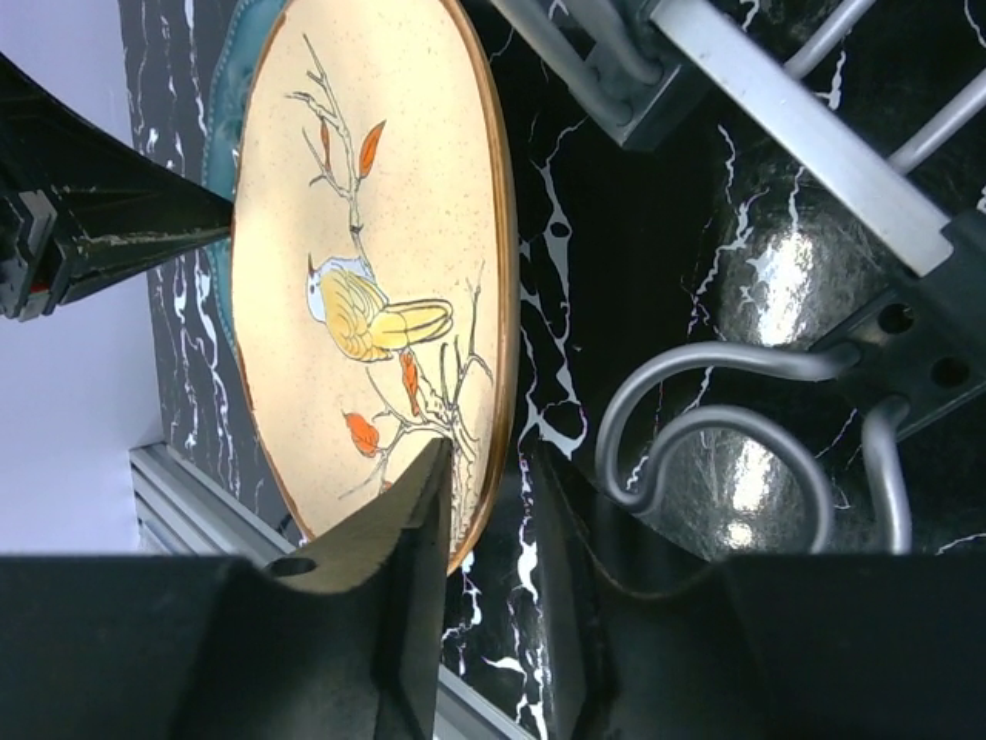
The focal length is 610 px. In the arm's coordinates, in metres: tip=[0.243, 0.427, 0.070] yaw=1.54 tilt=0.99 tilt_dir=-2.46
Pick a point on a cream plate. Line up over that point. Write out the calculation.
Cream plate: pixel (361, 361)
Where the gripper would land: (501, 452)
Offset right in the image ≈ -0.085 m
Offset up in the image ≈ 0.011 m
Image right, in the arm's axes = (cos(yaw), sin(yaw)) = (cos(1.54), sin(1.54)) = (0.031, 1.000)
Image up, in the arm's axes = (-sin(yaw), cos(yaw)) = (-1.000, 0.031)
Move = offset right * image right + offset up * image up = -0.085 * (0.031, 1.000) + 0.011 * (-1.000, 0.031) = (-0.014, -0.085) m
New position = tip + move = (0.243, 0.427) + (-0.014, -0.085) = (0.229, 0.342) m
Distance to move = sqrt((-0.014)^2 + (-0.085)^2) = 0.086 m
Lined up before moving (within 0.02 m)? 0.086 >= 0.02, so no
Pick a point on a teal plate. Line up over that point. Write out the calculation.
Teal plate: pixel (227, 131)
Where the gripper would land: (501, 452)
Offset right in the image ≈ -0.201 m
Offset up in the image ≈ 0.109 m
Image right, in the arm's axes = (cos(yaw), sin(yaw)) = (cos(1.54), sin(1.54)) = (0.031, 1.000)
Image up, in the arm's axes = (-sin(yaw), cos(yaw)) = (-1.000, 0.031)
Move = offset right * image right + offset up * image up = -0.201 * (0.031, 1.000) + 0.109 * (-1.000, 0.031) = (-0.115, -0.198) m
New position = tip + move = (0.243, 0.427) + (-0.115, -0.198) = (0.128, 0.229) m
Distance to move = sqrt((-0.115)^2 + (-0.198)^2) = 0.229 m
Lined up before moving (within 0.02 m)? 0.229 >= 0.02, so no
